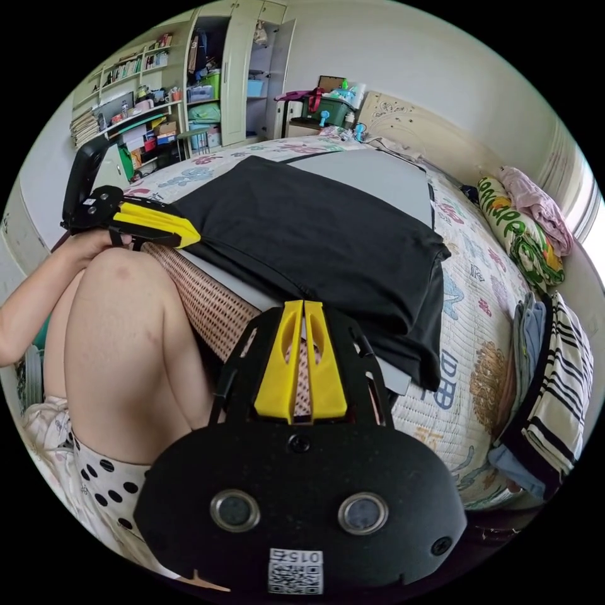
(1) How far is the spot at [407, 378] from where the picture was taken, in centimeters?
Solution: 21.3
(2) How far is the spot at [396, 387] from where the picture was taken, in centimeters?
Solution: 20.5
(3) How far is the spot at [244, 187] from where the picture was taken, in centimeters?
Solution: 39.2
